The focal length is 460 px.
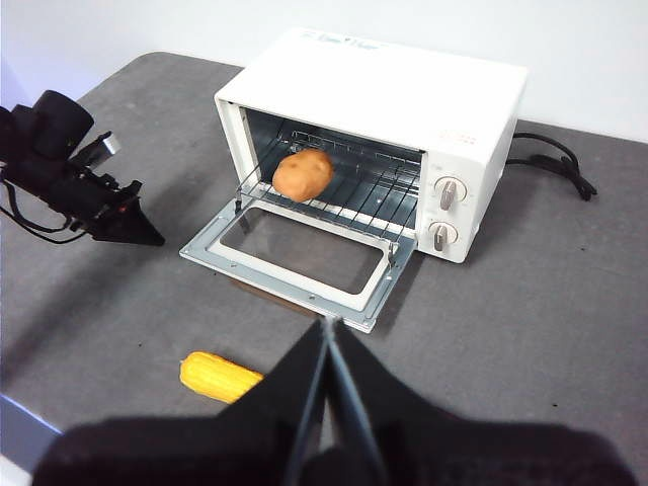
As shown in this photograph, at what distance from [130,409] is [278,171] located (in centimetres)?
34.1

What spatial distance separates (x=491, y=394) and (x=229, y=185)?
1.716 ft

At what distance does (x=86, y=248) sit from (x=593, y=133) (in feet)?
2.896

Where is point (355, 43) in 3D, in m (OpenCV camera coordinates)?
(0.035, -0.292, 0.672)

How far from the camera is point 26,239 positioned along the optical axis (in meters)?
0.732

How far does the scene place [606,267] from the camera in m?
0.631

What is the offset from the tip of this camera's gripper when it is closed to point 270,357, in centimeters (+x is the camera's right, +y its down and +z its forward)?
(-7.7, 12.1, 44.1)

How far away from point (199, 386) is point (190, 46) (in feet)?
2.791

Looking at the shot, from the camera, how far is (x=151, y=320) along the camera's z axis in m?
0.620

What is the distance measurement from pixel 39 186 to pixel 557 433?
2.025 ft

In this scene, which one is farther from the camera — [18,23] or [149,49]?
[18,23]

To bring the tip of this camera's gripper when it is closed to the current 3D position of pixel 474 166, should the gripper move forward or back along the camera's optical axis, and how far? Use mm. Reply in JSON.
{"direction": "forward", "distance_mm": 357}

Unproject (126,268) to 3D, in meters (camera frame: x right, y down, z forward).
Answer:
(-0.306, 0.041, 0.681)

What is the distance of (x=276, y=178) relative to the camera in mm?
600

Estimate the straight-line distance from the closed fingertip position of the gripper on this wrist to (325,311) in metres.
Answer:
0.428

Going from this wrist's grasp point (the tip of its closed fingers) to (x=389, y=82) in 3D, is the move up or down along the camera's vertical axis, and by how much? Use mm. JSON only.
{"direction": "up", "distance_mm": 233}

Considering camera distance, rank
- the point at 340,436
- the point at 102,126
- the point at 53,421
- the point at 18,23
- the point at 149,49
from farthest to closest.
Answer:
the point at 18,23 > the point at 149,49 > the point at 102,126 > the point at 53,421 > the point at 340,436

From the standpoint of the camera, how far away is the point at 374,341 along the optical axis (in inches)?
22.84

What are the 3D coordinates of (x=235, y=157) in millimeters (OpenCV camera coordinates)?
(-144, -125, 679)

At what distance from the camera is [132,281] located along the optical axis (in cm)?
66.4

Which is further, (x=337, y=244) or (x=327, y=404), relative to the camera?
(x=337, y=244)

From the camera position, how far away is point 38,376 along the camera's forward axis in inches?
22.67

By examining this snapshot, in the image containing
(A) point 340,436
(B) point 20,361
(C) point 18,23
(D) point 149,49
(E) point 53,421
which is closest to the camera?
(A) point 340,436

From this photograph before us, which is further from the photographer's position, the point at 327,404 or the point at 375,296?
the point at 375,296

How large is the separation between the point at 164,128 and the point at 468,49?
0.593 metres

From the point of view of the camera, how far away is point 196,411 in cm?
53.5

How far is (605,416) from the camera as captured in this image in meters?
0.503
